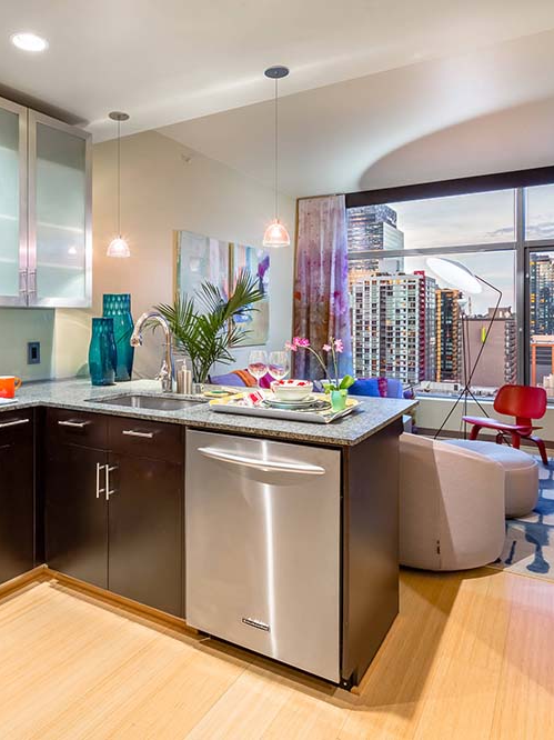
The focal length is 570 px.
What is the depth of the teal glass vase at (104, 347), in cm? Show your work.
Edge pixels: (102, 316), (102, 386)
True size: about 40.9 cm
Size in the image = 386 - 316 = 70 px
Depth = focal length * true size / size in the image = 570 * 40.9 / 70 = 333.0 cm
